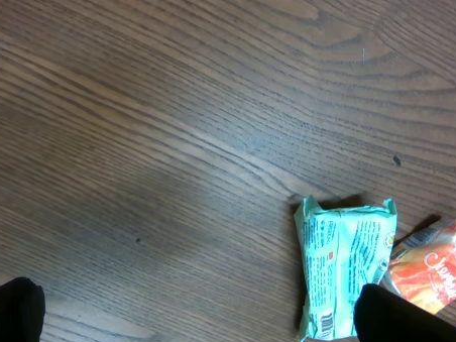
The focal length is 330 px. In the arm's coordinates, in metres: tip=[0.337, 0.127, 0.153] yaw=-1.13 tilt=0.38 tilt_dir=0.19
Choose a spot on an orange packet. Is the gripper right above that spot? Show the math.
Orange packet: at (441, 263)
Going straight down, the gripper lands at: (175, 207)
Gap right in the image ≈ 0.201 m
Gap up in the image ≈ -0.041 m
Image right, in the arm's axes = (cos(yaw), sin(yaw)) = (cos(-1.13), sin(-1.13)) = (0.427, -0.904)
Image up, in the arm's axes = (-sin(yaw), cos(yaw)) = (0.904, 0.427)
Move = gap right × image right + gap up × image up = 0.201 × (0.427, -0.904) + (-0.041) × (0.904, 0.427) = (0.049, -0.199) m
Target = tip + move = (0.337, 0.127) + (0.049, -0.199) = (0.386, -0.072) m
Length of the move = √(0.049² + (-0.199)²) = 0.205 m
Lined up (within 0.02 m)? 0.205 ≥ 0.02, so no
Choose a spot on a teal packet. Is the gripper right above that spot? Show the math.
Teal packet: at (347, 235)
Going straight down, the gripper lands at: (175, 207)
Gap right in the image ≈ 0.122 m
Gap up in the image ≈ -0.016 m
Image right, in the arm's axes = (cos(yaw), sin(yaw)) = (cos(-1.13), sin(-1.13)) = (0.427, -0.904)
Image up, in the arm's axes = (-sin(yaw), cos(yaw)) = (0.904, 0.427)
Move = gap right × image right + gap up × image up = 0.122 × (0.427, -0.904) + (-0.016) × (0.904, 0.427) = (0.038, -0.117) m
Target = tip + move = (0.337, 0.127) + (0.038, -0.117) = (0.375, 0.010) m
Length of the move = √(0.038² + (-0.117)²) = 0.123 m
Lined up (within 0.02 m)? 0.123 ≥ 0.02, so no
